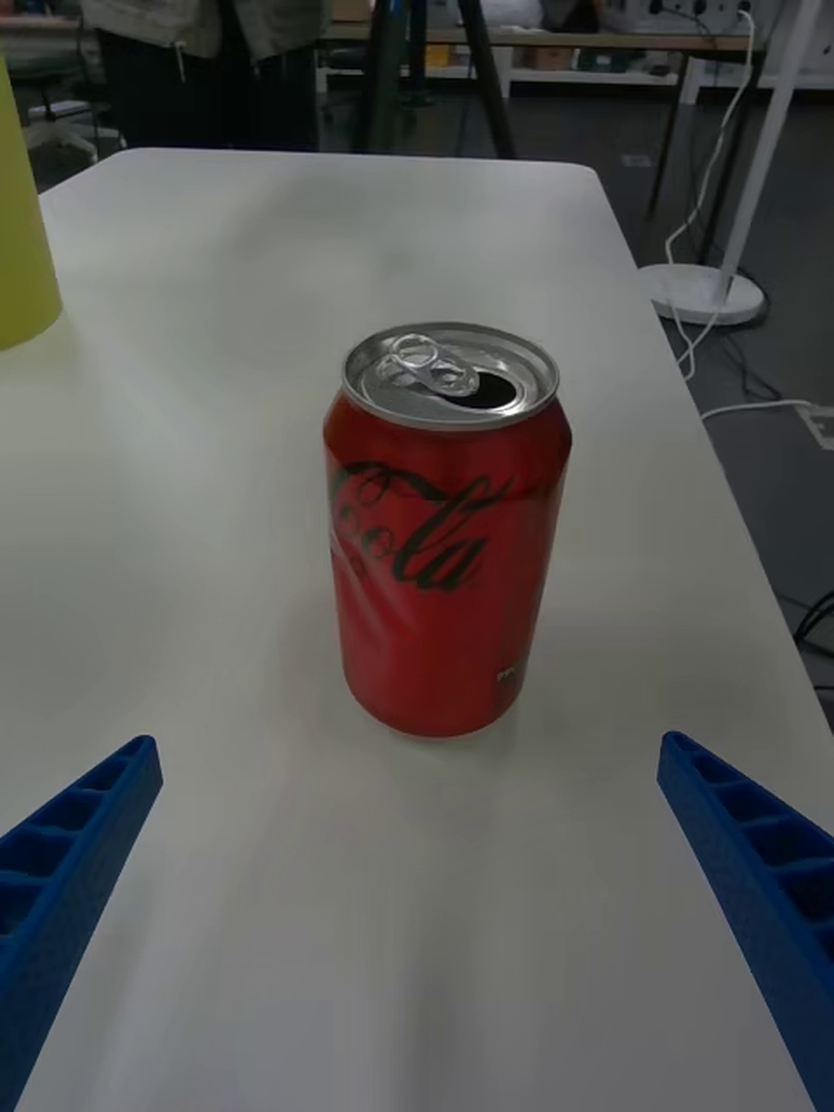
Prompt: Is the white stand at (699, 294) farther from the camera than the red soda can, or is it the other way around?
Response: white stand

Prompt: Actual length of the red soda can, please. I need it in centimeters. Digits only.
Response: 13.1

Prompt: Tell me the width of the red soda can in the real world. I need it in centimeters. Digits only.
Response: 6.2

